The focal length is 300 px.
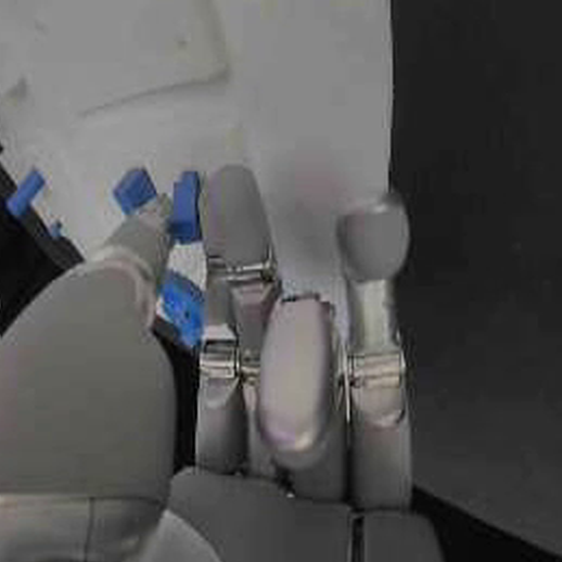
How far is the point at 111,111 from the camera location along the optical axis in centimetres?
12.1

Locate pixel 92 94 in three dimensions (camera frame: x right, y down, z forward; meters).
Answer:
(-0.082, -0.072, 0.107)

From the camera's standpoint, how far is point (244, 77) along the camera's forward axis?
0.09 m

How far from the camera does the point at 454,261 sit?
105 millimetres

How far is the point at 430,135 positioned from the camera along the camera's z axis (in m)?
0.08

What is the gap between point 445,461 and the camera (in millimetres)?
213

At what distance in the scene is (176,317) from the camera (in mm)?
238

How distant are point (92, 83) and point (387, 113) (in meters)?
0.12

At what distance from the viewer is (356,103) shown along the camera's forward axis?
0.269 ft

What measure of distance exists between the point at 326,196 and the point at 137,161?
0.10 metres

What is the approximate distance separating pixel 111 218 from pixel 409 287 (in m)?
0.20

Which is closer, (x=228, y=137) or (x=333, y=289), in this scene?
(x=228, y=137)

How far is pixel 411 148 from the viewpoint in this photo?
8.7cm

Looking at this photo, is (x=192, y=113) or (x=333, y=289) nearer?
(x=192, y=113)

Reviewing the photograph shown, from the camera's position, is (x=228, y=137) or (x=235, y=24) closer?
(x=235, y=24)

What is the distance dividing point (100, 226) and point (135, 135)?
0.421 feet

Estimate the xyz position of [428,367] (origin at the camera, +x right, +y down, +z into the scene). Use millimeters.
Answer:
(83, 36, 154)

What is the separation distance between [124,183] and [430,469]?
0.30 meters

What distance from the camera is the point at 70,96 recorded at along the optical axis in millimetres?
113

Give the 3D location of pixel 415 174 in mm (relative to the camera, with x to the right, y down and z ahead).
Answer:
(45, -27, 92)
